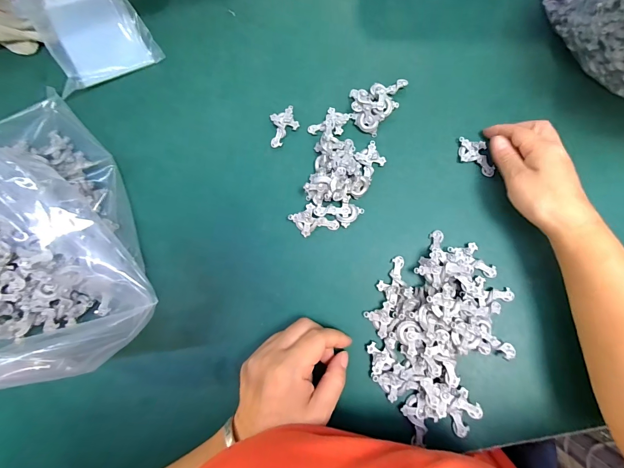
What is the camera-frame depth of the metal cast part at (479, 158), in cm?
35.5
